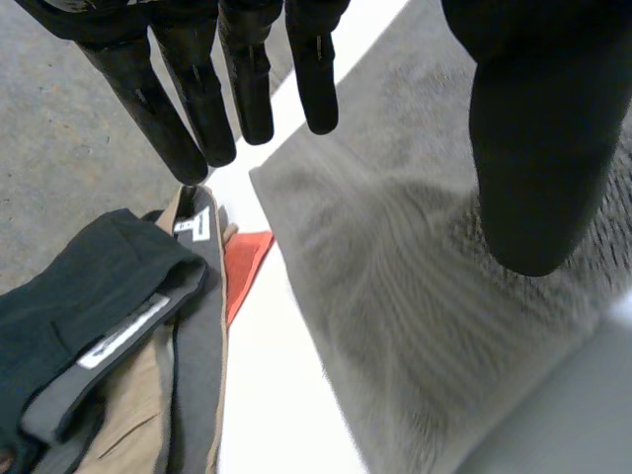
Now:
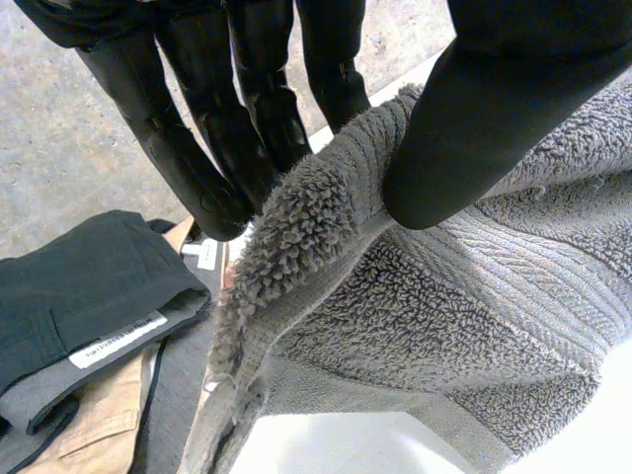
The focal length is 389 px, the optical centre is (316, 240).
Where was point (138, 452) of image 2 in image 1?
[174, 434]
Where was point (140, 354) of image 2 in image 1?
[151, 339]
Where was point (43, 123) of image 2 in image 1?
[14, 152]
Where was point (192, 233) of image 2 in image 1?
[185, 212]
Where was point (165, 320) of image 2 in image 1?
[167, 300]
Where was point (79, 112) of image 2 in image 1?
[43, 129]
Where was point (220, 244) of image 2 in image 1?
[213, 212]
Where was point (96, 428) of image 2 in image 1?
[125, 421]
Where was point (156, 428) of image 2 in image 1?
[187, 406]
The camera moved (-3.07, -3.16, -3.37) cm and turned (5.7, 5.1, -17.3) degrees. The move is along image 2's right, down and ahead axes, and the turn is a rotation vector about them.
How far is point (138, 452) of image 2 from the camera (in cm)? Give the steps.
In image 1: (174, 434)
Lens distortion: small
With the camera's turn undone = (174, 434) rotated by (-5.7, -5.1, 17.3) degrees = (61, 432)
Shift in x = 61 - 138 = -77 px
Pixels from centre = 61 - 316 = -255 px
Depth = (focal length · move right - pixels from centre · move ahead) / shift = (389 · (-3.07) - (-255) · (-3.37)) / (-77) = (-1194.23 - 859.35) / (-77) = -2053.58 / (-77) = 26.7 cm
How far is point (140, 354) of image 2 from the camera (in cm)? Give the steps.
In image 1: (151, 339)
Lens distortion: small
With the camera's turn undone = (151, 339) rotated by (-5.7, -5.1, 17.3) degrees = (74, 323)
Shift in x = 74 - 140 = -66 px
Pixels from centre = 74 - 316 = -242 px
Depth = (focal length · move right - pixels from centre · move ahead) / shift = (389 · (-3.07) - (-242) · (-3.37)) / (-66) = (-1194.23 - 815.54) / (-66) = -2009.77 / (-66) = 30.5 cm
